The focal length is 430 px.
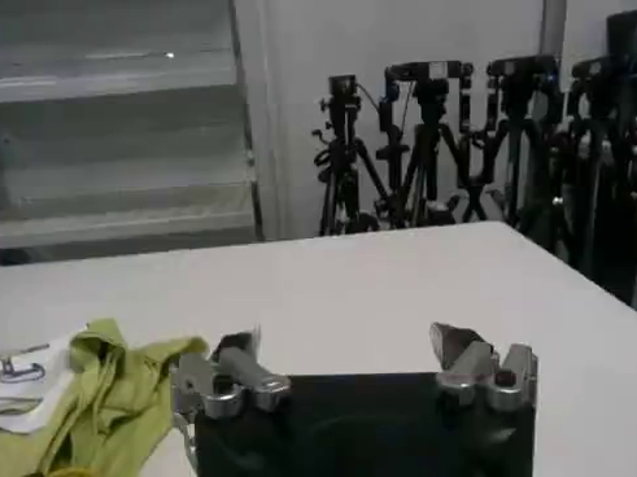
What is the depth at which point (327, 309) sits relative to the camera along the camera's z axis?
50.2cm

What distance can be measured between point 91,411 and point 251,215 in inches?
32.65

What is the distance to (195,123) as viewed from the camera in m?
1.453

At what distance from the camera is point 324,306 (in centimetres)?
50.9

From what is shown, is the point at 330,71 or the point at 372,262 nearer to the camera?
the point at 372,262

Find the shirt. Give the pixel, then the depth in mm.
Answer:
[105,388], 356 mm

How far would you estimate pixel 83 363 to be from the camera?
1.218ft

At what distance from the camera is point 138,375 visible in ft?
1.261

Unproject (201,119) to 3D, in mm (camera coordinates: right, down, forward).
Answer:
(-384, -392, 1449)

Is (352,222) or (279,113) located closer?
(352,222)

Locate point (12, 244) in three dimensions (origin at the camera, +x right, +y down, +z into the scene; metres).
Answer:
(-0.811, 0.016, 1.173)

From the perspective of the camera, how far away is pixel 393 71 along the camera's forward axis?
3.895 feet

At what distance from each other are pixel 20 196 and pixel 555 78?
171.2cm

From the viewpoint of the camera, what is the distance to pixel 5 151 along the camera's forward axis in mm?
1465

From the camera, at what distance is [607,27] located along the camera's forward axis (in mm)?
1570

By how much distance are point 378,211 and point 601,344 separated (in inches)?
35.42

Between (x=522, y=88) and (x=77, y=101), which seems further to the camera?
(x=77, y=101)

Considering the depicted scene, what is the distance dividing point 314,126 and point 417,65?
51.5 centimetres
